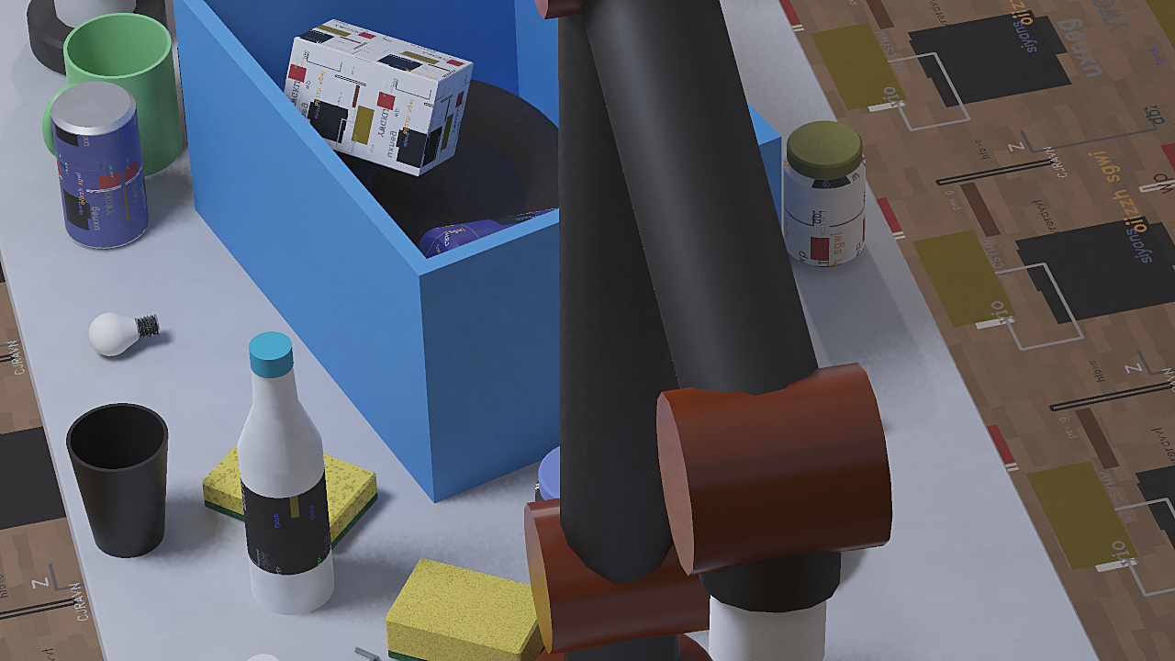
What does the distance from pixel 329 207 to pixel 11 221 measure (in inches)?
15.36

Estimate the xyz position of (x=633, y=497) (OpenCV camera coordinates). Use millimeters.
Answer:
(30, 109, 3121)

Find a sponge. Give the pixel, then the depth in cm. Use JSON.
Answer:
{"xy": [462, 617], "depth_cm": 336.3}

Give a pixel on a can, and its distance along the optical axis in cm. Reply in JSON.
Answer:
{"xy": [100, 164], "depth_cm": 368.3}

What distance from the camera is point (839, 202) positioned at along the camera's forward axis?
143.89 inches

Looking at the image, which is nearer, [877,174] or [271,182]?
[271,182]

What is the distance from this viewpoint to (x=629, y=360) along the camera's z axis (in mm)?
3014

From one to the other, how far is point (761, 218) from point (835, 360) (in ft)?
3.094

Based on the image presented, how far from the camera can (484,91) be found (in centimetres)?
373.3

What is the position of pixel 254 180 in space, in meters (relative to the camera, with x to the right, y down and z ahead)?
(-0.253, -0.114, 3.619)

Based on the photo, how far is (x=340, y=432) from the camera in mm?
3573

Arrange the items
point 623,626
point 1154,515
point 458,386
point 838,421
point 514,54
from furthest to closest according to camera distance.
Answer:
point 1154,515
point 514,54
point 458,386
point 623,626
point 838,421

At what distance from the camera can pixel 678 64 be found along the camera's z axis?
8.861 feet

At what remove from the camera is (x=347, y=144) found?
11.863 ft

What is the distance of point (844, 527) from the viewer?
8.663 feet

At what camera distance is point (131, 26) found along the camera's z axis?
12.503ft

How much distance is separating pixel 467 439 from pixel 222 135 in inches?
13.34

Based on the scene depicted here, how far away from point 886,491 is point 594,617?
23.42 inches

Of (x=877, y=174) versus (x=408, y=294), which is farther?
(x=877, y=174)
